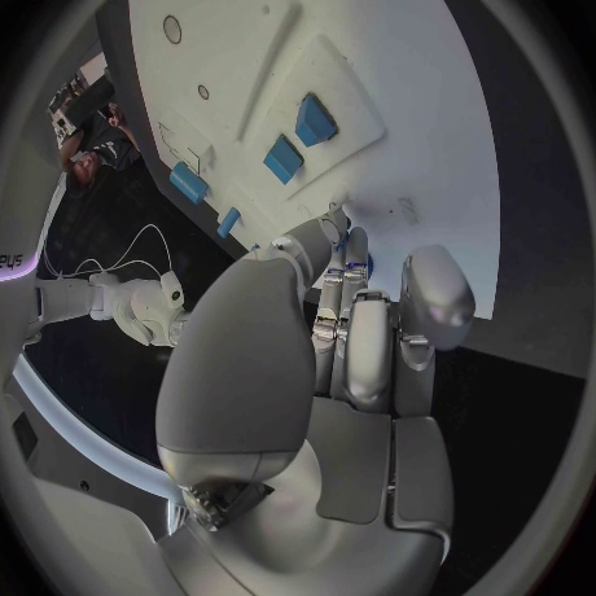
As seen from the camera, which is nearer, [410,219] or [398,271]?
[410,219]

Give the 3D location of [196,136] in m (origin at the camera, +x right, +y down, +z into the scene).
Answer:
(-0.110, -0.140, 0.142)

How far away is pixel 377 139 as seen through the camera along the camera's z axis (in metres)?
0.073

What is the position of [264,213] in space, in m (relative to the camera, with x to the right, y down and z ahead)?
(-0.044, -0.090, 0.222)

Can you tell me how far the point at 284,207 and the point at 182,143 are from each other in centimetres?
14.0

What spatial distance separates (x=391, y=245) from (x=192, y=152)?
22.1cm

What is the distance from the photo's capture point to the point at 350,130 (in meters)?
0.077

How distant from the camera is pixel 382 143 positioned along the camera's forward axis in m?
0.079

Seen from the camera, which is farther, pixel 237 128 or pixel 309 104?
pixel 237 128

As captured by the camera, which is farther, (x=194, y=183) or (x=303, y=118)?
(x=194, y=183)

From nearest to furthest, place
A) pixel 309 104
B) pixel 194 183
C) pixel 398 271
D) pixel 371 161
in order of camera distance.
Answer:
pixel 309 104 < pixel 371 161 < pixel 398 271 < pixel 194 183

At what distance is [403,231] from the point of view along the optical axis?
124 millimetres

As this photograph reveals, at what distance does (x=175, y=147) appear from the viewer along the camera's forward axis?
0.525 ft

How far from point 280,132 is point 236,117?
0.043 m

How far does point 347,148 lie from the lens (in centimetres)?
8.6

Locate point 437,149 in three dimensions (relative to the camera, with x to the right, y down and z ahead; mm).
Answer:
(73, -62, 63)

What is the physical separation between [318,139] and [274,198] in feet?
0.385

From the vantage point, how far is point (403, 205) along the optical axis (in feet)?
0.346

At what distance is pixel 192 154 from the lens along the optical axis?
0.154m

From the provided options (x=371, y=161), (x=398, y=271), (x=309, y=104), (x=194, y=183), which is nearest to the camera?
(x=309, y=104)

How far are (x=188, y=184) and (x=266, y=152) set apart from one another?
17.9cm

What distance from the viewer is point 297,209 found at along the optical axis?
181 mm
